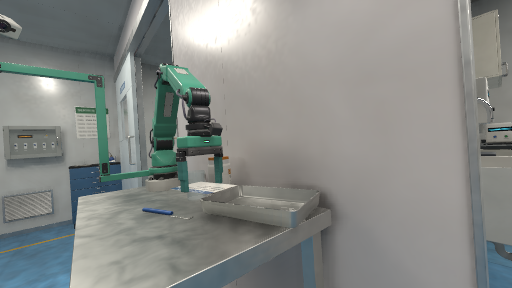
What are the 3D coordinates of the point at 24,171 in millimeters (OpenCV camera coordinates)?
(-3227, 383, 2869)

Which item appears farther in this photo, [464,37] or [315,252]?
[315,252]

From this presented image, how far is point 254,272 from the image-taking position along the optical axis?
816 mm

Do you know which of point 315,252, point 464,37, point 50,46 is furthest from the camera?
point 50,46

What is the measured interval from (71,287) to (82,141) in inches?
154.46

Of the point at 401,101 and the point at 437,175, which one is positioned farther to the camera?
the point at 401,101

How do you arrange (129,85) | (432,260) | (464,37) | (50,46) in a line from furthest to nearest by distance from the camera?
1. (50,46)
2. (129,85)
3. (432,260)
4. (464,37)

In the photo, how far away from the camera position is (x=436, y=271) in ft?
1.27

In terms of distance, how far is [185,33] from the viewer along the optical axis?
1213 millimetres

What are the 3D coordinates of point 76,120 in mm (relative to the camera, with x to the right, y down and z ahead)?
(-2824, -370, 3237)

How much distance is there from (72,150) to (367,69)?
4147mm

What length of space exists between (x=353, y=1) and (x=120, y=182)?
3.72 metres

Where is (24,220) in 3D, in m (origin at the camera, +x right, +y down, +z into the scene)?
(-3.205, 1.059, 2.850)

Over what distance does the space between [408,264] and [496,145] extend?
113.25 inches

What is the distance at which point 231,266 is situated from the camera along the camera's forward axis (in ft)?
1.08

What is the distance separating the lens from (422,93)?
390mm

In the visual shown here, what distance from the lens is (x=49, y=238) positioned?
8.608ft

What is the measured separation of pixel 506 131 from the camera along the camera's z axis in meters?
2.23

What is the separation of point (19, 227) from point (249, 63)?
4073mm

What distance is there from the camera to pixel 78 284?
0.936ft

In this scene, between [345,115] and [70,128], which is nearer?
[345,115]

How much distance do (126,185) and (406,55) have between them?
3293 millimetres

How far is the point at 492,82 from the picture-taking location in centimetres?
209.2
